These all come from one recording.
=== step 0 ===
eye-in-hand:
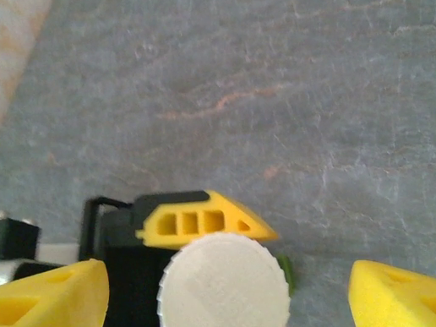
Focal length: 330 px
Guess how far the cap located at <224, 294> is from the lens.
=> 0.104 m
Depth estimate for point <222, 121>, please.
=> 0.418 m
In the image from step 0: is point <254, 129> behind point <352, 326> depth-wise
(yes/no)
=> yes
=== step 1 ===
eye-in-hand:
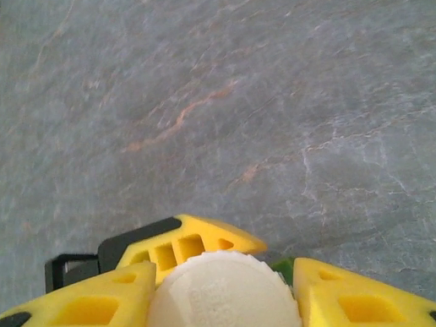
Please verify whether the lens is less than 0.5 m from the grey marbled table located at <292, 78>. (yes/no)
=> yes
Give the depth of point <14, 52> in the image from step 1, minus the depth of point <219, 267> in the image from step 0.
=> 0.488 m
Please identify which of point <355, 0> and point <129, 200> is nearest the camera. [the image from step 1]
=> point <355, 0>
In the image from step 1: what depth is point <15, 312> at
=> 0.065 m
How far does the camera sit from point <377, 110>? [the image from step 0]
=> 0.337 m
